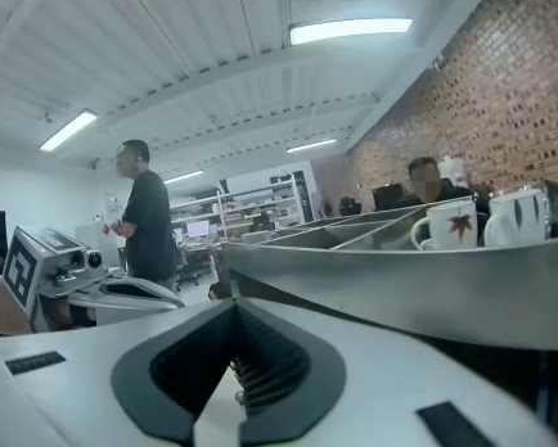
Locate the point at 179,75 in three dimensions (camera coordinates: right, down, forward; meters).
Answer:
(-0.965, -1.506, 1.443)

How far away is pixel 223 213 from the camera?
11.813 feet

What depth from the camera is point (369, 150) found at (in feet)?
11.215

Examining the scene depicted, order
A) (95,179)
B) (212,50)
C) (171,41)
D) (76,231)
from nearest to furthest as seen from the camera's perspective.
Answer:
(171,41) → (212,50) → (76,231) → (95,179)

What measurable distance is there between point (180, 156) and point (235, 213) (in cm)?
157.0

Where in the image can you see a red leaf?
(458, 224)

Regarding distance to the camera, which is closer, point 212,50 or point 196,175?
point 212,50

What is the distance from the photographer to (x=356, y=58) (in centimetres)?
173.5

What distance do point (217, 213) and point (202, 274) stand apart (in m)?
1.295

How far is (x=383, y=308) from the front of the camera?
0.187 meters

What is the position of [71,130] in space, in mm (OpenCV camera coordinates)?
(-2040, -886, 1104)

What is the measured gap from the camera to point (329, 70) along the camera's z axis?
6.260 feet

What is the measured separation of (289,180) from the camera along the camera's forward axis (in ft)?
12.121

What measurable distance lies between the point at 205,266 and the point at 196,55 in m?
3.585

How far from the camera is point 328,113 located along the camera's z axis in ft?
9.157

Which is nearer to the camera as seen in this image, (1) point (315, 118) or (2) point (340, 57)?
(2) point (340, 57)

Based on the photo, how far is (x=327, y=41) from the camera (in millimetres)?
1427

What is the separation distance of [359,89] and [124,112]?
3.243 metres
